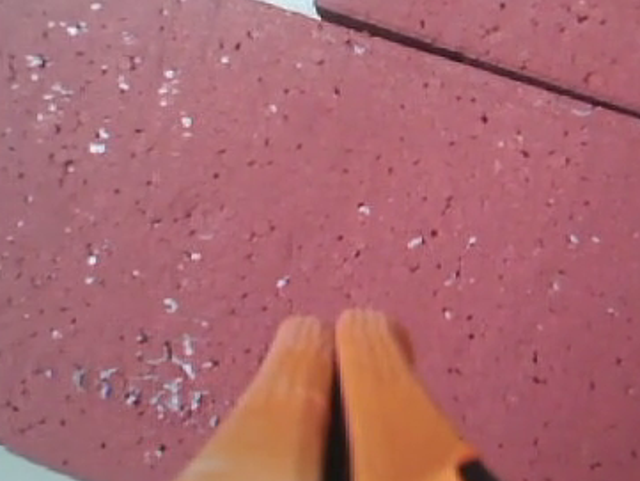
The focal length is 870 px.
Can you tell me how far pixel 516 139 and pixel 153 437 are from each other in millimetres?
107

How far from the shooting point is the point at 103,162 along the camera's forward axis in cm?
21.0

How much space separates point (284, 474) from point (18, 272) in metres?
0.149

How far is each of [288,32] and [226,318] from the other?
2.70 inches

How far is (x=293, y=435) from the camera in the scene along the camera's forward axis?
3.41 inches

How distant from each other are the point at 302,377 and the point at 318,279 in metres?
0.104

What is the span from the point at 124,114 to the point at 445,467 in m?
0.150

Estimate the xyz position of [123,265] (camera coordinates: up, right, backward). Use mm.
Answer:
(-6, -46, -209)

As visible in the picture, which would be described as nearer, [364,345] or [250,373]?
[364,345]

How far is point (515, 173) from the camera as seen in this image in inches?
7.73

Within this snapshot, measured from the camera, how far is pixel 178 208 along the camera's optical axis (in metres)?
0.207

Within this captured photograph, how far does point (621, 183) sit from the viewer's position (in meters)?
0.193

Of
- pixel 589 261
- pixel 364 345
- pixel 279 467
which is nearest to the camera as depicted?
pixel 279 467

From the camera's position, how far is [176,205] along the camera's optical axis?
20.7cm

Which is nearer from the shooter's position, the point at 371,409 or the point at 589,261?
the point at 371,409

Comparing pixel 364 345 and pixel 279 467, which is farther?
pixel 364 345

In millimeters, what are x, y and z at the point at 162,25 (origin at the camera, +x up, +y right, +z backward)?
(52, -39, -210)

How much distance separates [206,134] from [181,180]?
0.012 m

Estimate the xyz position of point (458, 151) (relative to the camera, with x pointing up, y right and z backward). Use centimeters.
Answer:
(2.0, 3.2, -19.8)

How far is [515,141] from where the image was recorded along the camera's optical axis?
197 mm

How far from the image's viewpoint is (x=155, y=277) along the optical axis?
20.7 cm

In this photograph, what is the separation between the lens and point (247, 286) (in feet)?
0.669

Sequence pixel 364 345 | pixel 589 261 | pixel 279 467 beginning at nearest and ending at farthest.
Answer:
pixel 279 467 < pixel 364 345 < pixel 589 261
